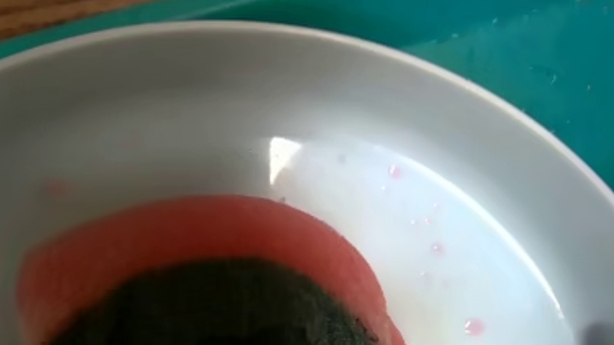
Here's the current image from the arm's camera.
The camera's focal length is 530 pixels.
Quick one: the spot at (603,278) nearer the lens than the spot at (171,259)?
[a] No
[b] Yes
a
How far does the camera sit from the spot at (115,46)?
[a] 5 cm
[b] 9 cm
b
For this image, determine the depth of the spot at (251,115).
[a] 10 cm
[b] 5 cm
a
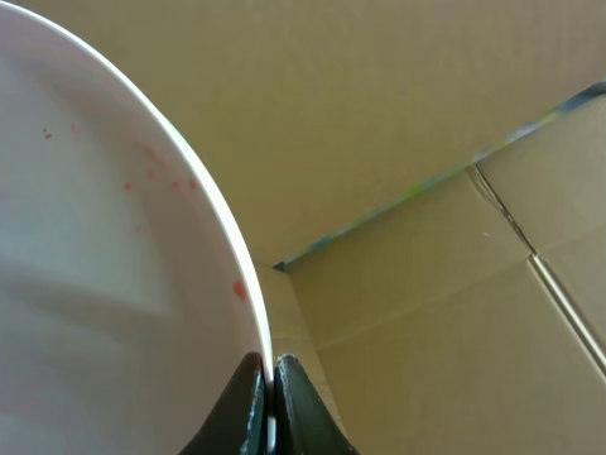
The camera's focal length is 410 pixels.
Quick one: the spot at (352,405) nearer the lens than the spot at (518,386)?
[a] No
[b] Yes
a
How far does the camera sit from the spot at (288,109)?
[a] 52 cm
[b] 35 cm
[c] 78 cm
a
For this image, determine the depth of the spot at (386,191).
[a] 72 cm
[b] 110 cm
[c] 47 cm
a
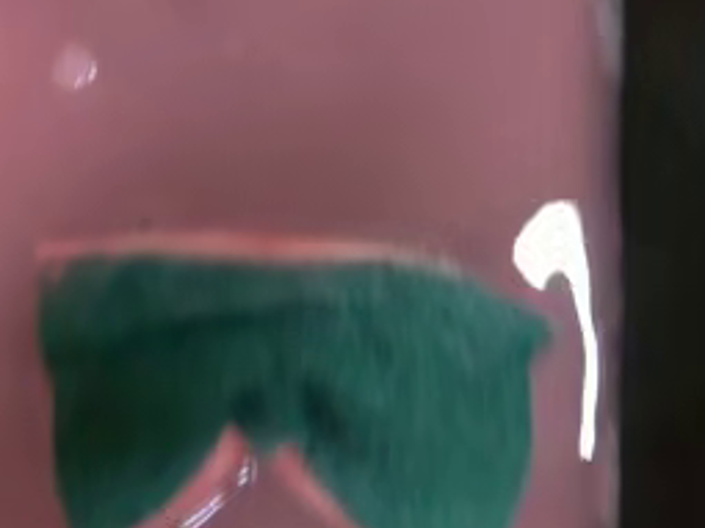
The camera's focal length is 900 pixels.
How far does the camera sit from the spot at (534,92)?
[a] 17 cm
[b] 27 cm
a
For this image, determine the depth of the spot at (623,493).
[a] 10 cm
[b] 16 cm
b
